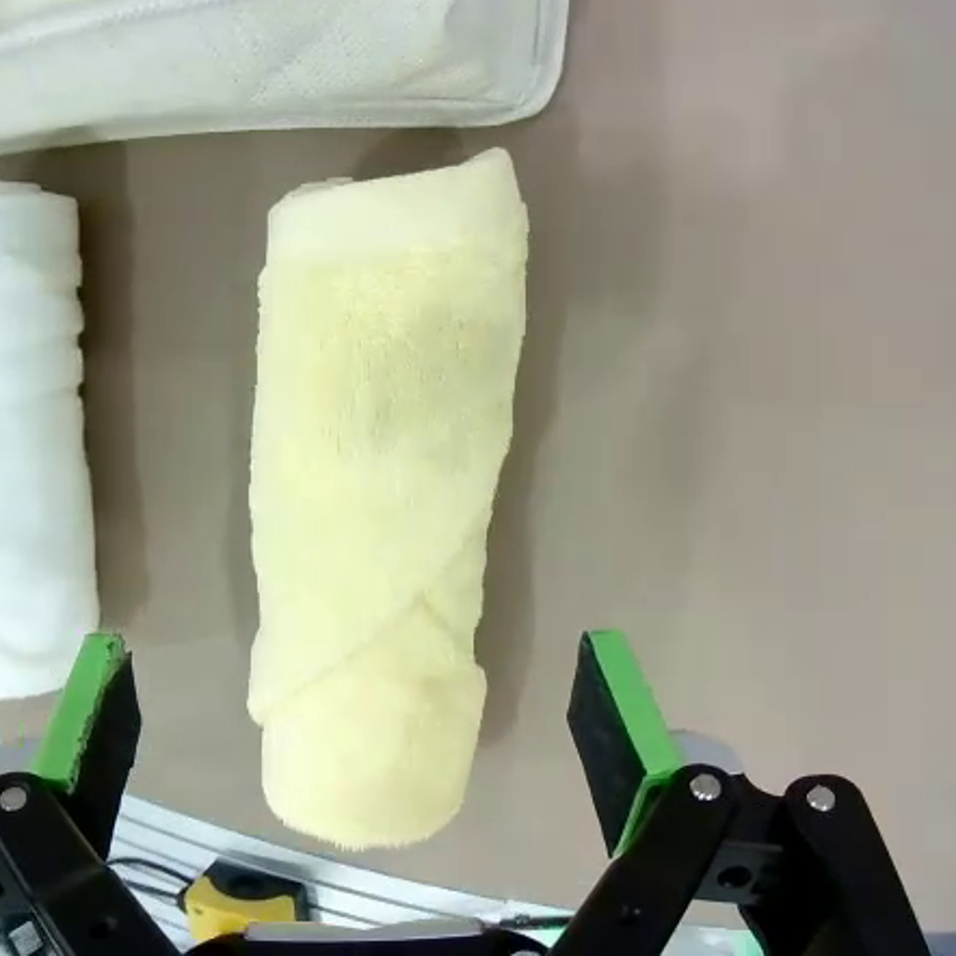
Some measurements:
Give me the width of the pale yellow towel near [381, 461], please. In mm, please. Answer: 74 millimetres or so.
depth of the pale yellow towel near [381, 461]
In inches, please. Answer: Close to 8.5 inches.
